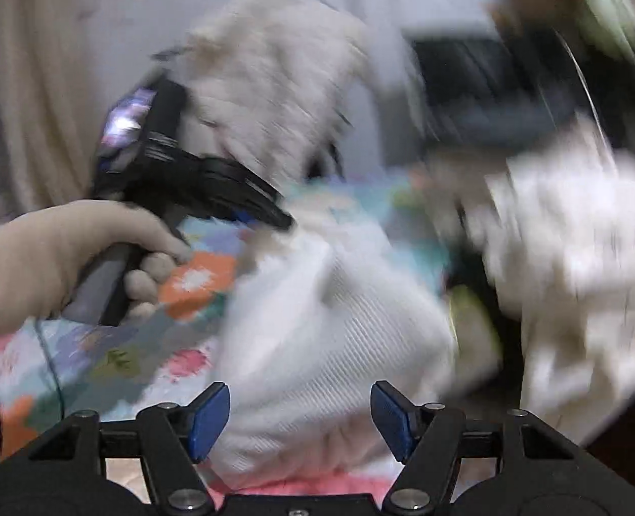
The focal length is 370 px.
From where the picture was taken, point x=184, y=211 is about 0.258 m away.
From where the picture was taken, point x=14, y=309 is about 0.167 m away.
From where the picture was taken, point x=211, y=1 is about 1.266 m away.
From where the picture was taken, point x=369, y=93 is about 1.340 m away.
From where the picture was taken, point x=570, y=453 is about 0.062 m away.
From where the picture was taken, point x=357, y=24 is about 0.968 m away.
